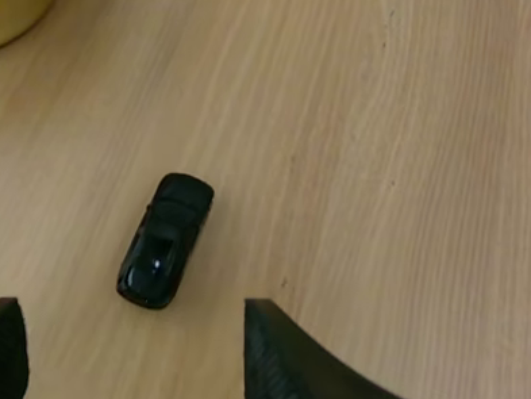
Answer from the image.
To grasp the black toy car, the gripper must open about 27 mm.
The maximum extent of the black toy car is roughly 67 mm.
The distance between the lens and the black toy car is 240 mm.
